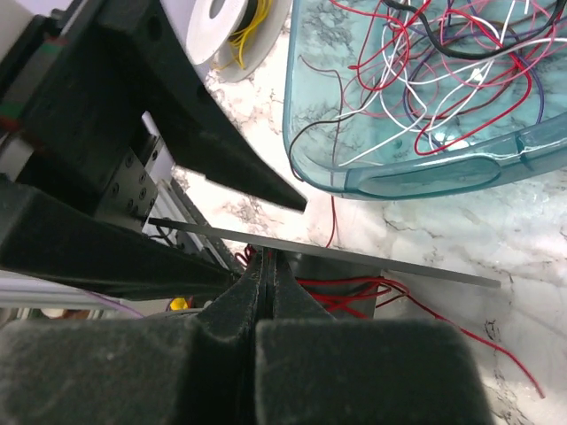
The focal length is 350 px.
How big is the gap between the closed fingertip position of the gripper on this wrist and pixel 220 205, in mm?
391

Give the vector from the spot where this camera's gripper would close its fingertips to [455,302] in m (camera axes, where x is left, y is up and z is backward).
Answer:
(-0.126, -0.042, -0.094)

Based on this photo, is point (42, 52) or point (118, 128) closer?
point (42, 52)

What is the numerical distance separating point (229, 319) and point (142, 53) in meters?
0.09

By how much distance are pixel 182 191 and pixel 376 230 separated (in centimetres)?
44.3

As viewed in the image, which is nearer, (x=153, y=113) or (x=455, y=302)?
(x=153, y=113)

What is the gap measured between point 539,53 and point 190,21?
0.54 metres

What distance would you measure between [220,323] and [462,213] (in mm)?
228

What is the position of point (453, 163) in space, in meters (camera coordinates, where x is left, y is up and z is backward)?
(-0.086, 0.026, -0.178)

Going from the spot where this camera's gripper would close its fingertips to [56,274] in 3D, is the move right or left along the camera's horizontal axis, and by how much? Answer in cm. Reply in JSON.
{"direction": "left", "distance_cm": 5.9}

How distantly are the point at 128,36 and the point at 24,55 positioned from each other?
0.03 metres

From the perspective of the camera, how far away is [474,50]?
26.3cm

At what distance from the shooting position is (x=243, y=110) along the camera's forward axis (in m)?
0.53

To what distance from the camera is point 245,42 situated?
0.54m

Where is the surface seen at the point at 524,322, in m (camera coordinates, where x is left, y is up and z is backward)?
(-0.146, -0.066, -0.210)

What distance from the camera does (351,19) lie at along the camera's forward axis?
385mm

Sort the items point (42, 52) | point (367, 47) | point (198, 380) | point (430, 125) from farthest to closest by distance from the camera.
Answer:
point (367, 47)
point (430, 125)
point (42, 52)
point (198, 380)

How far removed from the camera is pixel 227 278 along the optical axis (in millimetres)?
151

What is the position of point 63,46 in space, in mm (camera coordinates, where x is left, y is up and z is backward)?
(65, 49, -100)

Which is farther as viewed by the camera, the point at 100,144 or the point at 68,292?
the point at 68,292

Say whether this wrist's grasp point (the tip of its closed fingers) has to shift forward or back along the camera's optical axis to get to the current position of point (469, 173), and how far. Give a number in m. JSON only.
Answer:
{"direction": "forward", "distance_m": 0.030}

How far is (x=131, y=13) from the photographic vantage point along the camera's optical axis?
0.11 meters

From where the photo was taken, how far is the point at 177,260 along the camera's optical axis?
135 millimetres

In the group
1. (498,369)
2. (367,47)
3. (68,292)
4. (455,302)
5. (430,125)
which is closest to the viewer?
(498,369)

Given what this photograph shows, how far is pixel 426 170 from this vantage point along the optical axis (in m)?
0.19

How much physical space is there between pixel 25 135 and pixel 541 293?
26.3cm

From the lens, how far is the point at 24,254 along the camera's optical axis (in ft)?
0.29
